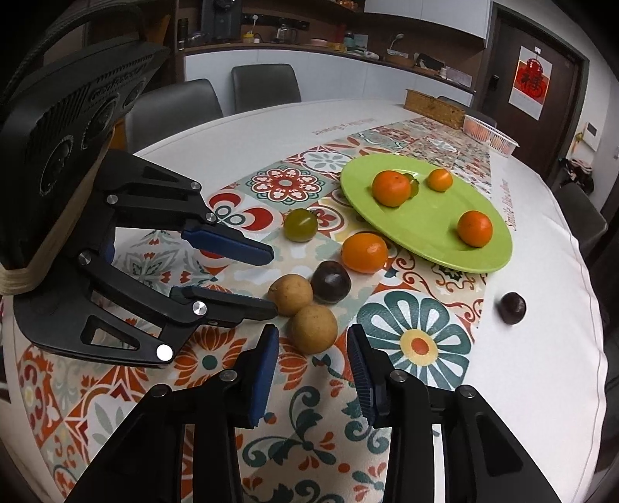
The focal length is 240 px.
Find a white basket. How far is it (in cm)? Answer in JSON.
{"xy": [476, 128], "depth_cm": 63.6}
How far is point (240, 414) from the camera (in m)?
0.061
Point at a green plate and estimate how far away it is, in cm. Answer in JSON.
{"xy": [424, 224], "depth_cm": 22.7}
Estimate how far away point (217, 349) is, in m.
0.134
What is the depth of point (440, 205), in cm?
25.8
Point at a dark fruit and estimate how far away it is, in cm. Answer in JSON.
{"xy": [329, 281], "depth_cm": 15.0}
